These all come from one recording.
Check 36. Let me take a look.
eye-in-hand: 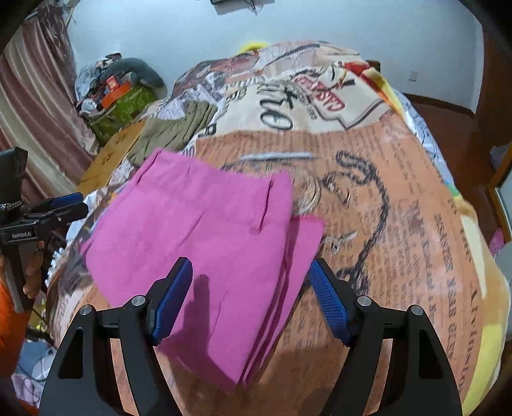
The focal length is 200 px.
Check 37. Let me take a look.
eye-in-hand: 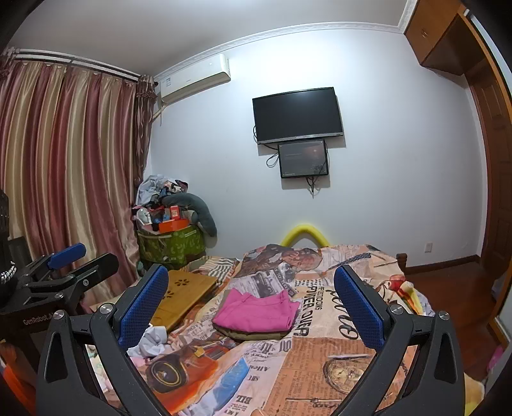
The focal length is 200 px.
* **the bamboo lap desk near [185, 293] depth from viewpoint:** 855 mm.
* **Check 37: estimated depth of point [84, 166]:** 1285 mm.
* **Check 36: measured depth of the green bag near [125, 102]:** 1174 mm.
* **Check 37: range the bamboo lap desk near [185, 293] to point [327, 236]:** 1261 mm.
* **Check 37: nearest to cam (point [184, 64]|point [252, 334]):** Point [252, 334].
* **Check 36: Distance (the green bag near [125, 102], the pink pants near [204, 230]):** 1673 mm.
